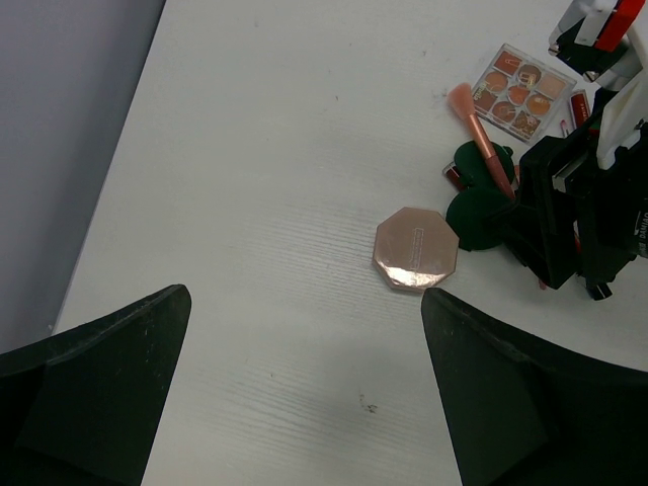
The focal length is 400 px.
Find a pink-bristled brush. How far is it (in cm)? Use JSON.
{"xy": [460, 98], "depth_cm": 33.7}
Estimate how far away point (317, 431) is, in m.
0.314
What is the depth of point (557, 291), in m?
0.313
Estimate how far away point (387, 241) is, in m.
0.305
